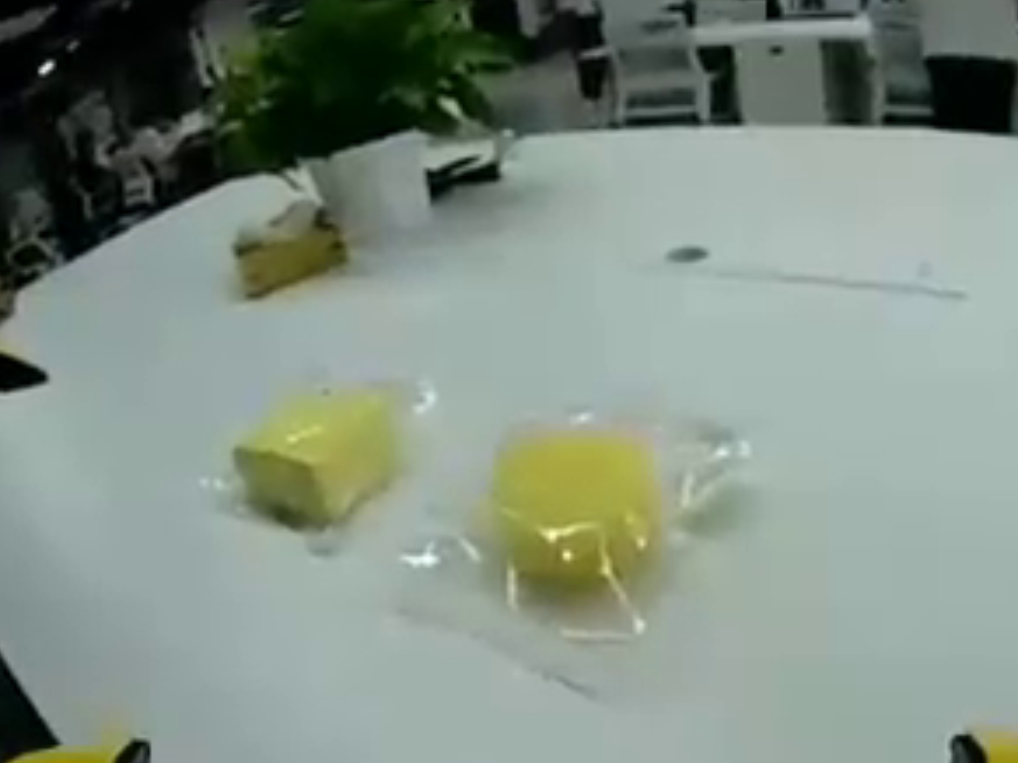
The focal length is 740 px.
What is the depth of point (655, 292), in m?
0.588
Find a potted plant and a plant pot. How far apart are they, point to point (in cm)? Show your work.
Potted plant: at (376, 68), depth ~ 77.4 cm
Plant pot: at (369, 183), depth ~ 83.5 cm
Difference across the image ~ 12.7 cm
Depth difference = 83.5 - 77.4 = 6.1 cm
Total distance = sqrt(difference across the image**2 + depth difference**2) = sqrt(12.7**2 + 6.1**2) = 14.1 cm
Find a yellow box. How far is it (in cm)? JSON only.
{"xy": [320, 456], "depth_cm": 39.0}
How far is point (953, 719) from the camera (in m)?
0.222
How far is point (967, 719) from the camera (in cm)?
22.0
